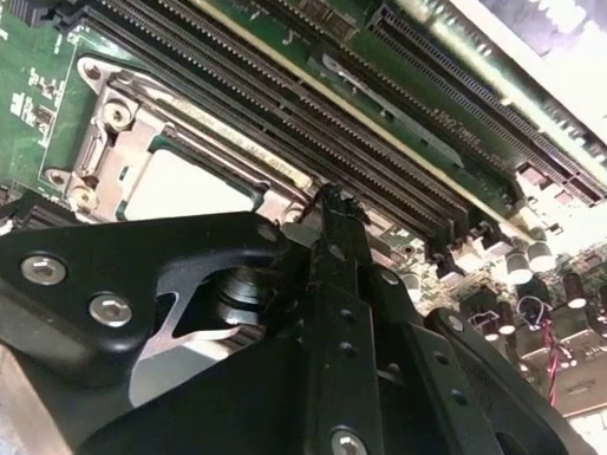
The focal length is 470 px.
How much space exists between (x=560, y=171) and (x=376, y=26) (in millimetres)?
69

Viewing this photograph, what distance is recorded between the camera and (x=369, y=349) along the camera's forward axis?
0.083 metres

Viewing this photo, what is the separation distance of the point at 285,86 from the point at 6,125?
0.107m

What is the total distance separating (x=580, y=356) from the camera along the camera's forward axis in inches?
7.30

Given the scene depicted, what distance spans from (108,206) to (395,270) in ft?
0.379

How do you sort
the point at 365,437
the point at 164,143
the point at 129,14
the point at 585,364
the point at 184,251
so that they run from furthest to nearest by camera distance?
the point at 585,364 > the point at 164,143 > the point at 129,14 > the point at 184,251 > the point at 365,437

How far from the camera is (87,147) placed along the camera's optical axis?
162mm

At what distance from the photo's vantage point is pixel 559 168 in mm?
135

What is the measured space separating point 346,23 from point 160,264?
0.270 ft

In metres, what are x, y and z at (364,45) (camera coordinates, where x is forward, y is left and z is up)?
(0.130, -0.017, 0.050)

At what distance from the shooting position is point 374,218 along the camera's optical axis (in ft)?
0.558

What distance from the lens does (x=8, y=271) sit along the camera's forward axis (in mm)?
67

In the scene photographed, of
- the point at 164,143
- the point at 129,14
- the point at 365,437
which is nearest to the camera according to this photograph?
the point at 365,437

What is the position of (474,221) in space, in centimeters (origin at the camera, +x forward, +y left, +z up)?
(15.2, -5.5, 0.2)

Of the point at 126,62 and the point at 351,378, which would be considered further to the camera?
the point at 126,62

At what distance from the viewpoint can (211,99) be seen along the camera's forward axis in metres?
0.145

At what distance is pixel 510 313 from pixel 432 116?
0.315 ft

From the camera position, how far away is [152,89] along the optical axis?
14.8 cm

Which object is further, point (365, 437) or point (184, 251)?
point (184, 251)

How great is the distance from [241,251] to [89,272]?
34 millimetres

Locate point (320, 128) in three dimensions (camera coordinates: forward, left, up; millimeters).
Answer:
(146, -5, 30)

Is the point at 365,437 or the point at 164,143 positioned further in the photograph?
the point at 164,143

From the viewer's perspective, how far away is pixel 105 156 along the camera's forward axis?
0.163 metres
